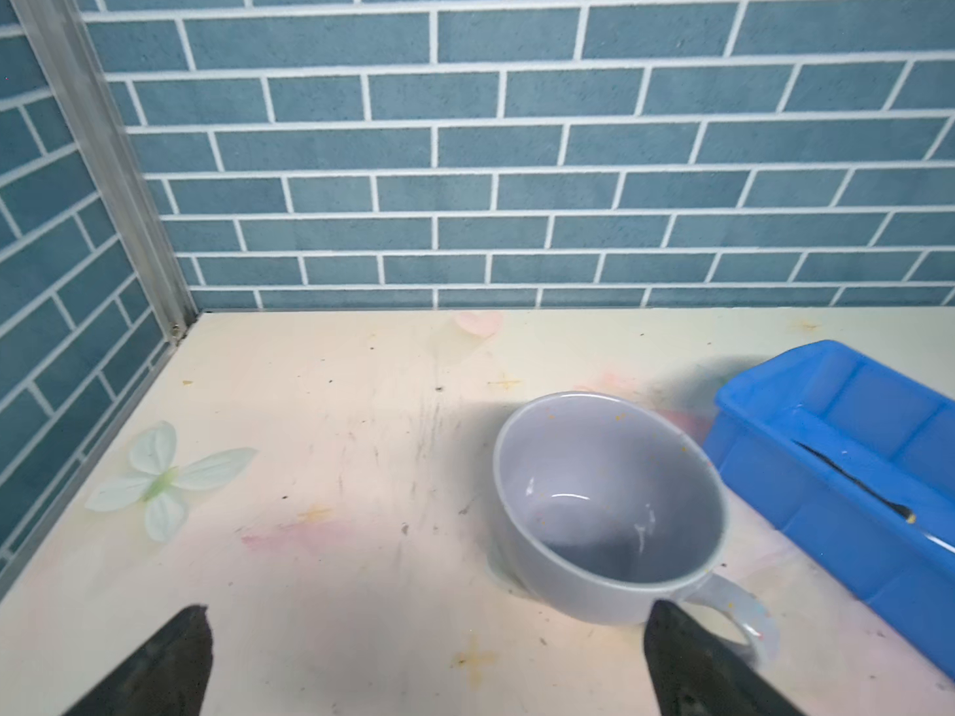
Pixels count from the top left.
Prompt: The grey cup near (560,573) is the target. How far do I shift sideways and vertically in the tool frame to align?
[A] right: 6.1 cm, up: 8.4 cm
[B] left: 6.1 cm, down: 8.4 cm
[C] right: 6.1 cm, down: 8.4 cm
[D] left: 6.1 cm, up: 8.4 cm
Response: [C]

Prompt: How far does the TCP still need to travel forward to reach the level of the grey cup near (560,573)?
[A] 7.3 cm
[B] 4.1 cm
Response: [A]

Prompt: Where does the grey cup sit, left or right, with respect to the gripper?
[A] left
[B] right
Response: [B]

